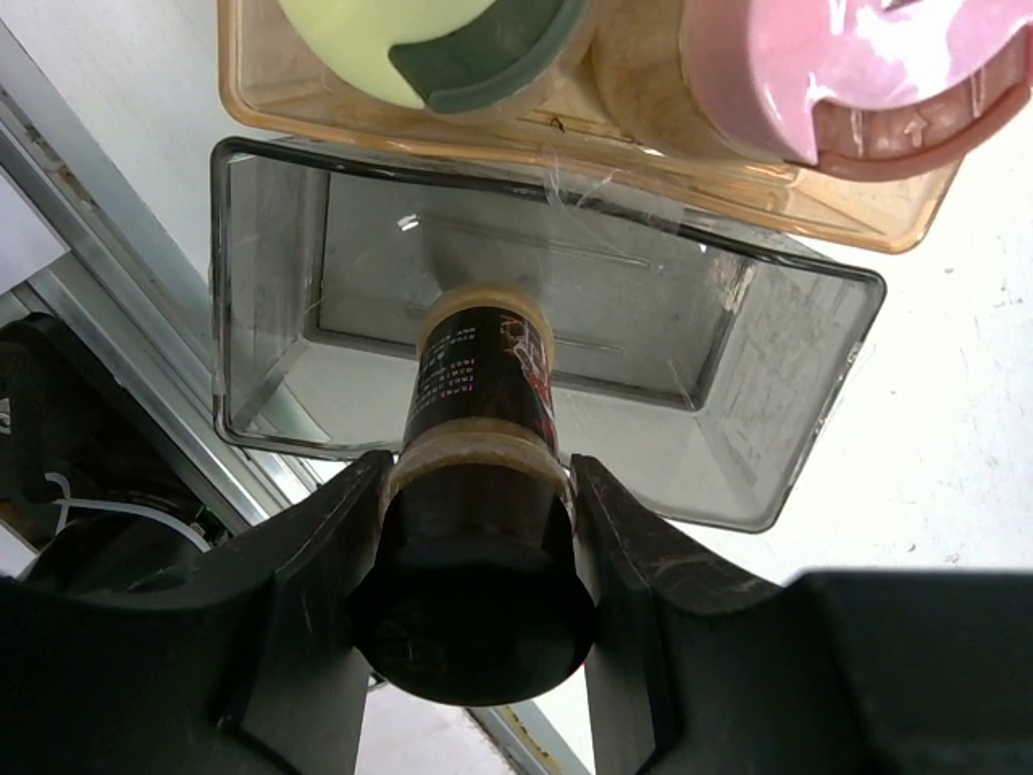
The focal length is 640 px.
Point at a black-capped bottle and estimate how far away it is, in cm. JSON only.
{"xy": [480, 380], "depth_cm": 14.1}
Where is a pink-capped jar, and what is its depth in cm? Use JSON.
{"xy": [838, 65], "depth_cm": 8.8}
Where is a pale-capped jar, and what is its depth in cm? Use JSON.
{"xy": [422, 25], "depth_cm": 8.7}
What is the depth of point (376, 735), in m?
0.33
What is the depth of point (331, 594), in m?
0.09
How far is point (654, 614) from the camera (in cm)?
6.3
